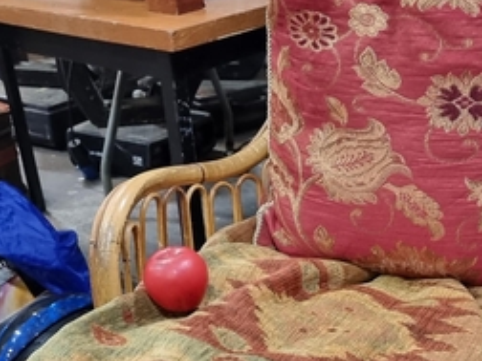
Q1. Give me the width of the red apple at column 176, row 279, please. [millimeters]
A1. approx. 74mm

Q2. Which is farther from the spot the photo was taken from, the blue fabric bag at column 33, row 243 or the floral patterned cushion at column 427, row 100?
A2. the blue fabric bag

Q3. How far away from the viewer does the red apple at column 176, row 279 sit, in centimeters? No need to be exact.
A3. approx. 143cm

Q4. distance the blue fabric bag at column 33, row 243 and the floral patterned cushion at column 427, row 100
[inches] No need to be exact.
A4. approx. 28in

